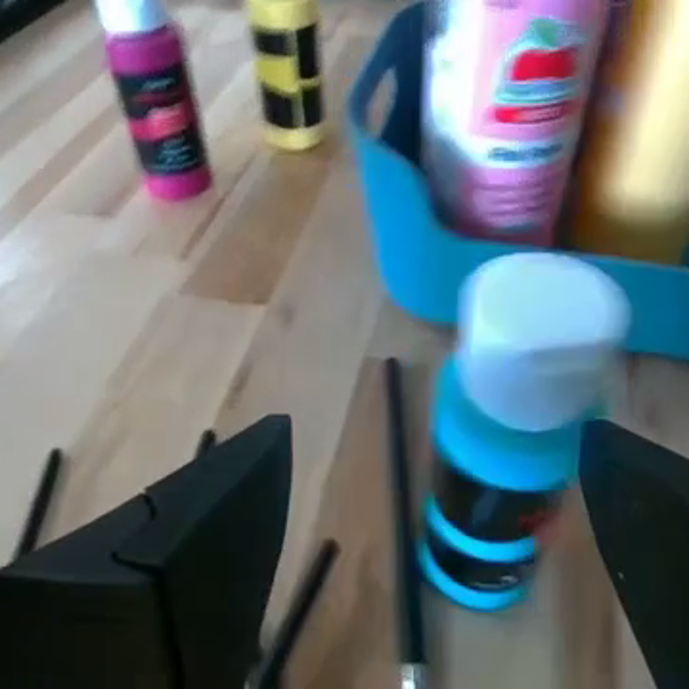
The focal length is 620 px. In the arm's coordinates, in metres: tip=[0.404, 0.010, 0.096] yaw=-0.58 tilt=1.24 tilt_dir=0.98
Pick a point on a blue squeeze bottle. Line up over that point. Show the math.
Blue squeeze bottle: pixel (492, 477)
Spot straight below the gripper: (418, 653)
Gap right in the picture ≈ 0.011 m
Gap up in the picture ≈ 0.006 m
Picture right, in the arm's axes = (cos(yaw), sin(yaw)) = (cos(-0.58), sin(-0.58)) = (0.836, -0.548)
Picture up, in the arm's axes = (-sin(yaw), cos(yaw)) = (0.548, 0.836)
Move = gap right × picture right + gap up × picture up = 0.011 × (0.836, -0.548) + 0.006 × (0.548, 0.836) = (0.012, -0.001) m
Target = tip + move = (0.404, 0.010) + (0.012, -0.001) = (0.416, 0.009) m
Length of the move = √(0.012² + (-0.001)²) = 0.012 m
Lined up already (within 0.02 m)? 0.012 < 0.02, so yes
